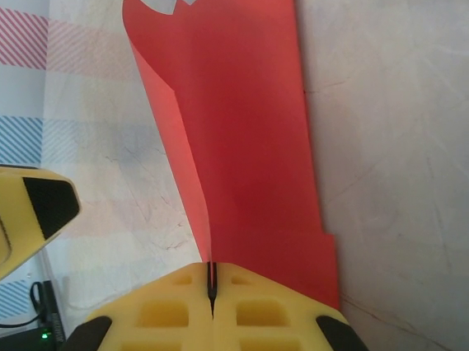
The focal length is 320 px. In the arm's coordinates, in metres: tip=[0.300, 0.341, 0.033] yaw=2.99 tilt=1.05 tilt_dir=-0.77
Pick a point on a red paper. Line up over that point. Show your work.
Red paper: at (218, 60)
Where the gripper would land: (254, 271)
Error right in the picture ≈ -0.014 m
Error up in the picture ≈ 0.072 m
Picture right, in the arm's axes = (cos(yaw), sin(yaw)) = (cos(2.99), sin(2.99)) = (-0.989, 0.151)
Picture up, in the arm's axes = (-sin(yaw), cos(yaw)) = (-0.151, -0.989)
Move = error right × picture right + error up × picture up = -0.014 × (-0.989, 0.151) + 0.072 × (-0.151, -0.989) = (0.003, -0.073) m
Goal = tip + move = (0.300, 0.341) + (0.003, -0.073) = (0.303, 0.268) m
Distance to move = √(0.003² + (-0.073)²) = 0.073 m
Lined up to begin with (within 0.02 m)? 0.073 ≥ 0.02, so no
